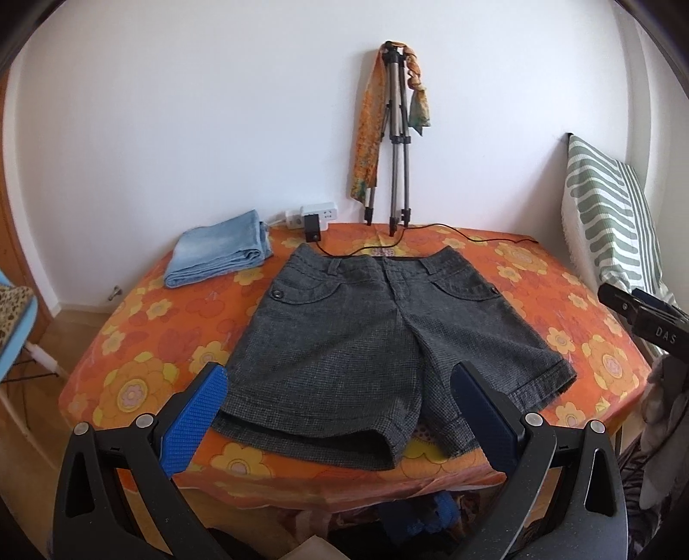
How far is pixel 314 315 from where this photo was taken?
0.395m

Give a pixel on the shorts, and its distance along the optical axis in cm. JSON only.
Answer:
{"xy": [379, 340], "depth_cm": 32.9}

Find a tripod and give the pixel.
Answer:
(398, 142)

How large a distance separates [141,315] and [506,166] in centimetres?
102.3

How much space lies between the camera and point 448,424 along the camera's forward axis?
22.8cm

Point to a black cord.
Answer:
[452, 230]

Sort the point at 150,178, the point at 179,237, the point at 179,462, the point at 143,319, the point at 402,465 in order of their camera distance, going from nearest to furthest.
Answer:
the point at 179,462
the point at 402,465
the point at 143,319
the point at 150,178
the point at 179,237

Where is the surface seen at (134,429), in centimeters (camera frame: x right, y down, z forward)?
(-6.5, 4.6, 5.6)

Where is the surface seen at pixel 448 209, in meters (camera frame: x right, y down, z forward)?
(0.325, -0.229, 0.720)

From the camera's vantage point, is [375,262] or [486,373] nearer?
[486,373]

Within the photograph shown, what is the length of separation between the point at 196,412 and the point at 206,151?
2.432 feet

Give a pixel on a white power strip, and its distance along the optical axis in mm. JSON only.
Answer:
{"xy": [329, 214], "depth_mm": 662}

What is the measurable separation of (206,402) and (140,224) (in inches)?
36.53

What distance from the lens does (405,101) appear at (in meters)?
0.507

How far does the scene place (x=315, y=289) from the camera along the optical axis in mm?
456

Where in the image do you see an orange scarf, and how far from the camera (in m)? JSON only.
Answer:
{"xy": [368, 129], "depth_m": 0.573}

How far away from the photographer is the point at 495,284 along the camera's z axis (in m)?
0.494

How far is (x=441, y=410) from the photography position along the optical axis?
9.47 inches

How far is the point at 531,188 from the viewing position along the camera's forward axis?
0.657 metres

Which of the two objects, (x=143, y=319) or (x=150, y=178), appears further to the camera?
(x=150, y=178)

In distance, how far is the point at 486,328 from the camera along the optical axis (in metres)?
0.363

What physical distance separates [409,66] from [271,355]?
66.0cm
